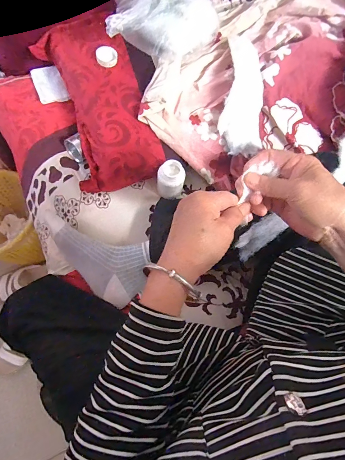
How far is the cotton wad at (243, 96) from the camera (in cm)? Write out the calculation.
Edges: (241, 35), (239, 154)
Actual size ≈ 23.4 cm
Apparent size = √((241 - 239)² + (154 - 35)²) = 119 px
Focal length ≈ 280 px
Depth = focal length × actual size / apparent size = 280 × 23.4 / 119 = 55.1 cm
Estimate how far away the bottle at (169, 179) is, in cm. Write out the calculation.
Edges: (171, 159), (170, 199)
Actual size ≈ 7.9 cm
Apparent size = √((171 - 170)² + (199 - 159)²) = 40 px
Depth = focal length × actual size / apparent size = 280 × 7.9 / 40 = 55.3 cm
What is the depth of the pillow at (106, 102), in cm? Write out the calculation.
Edges: (69, 22), (129, 186)
Actual size ≈ 36.0 cm
Apparent size = √((129 - 69)² + (186 - 22)²) = 175 px
Depth = focal length × actual size / apparent size = 280 × 36.0 / 175 = 57.6 cm
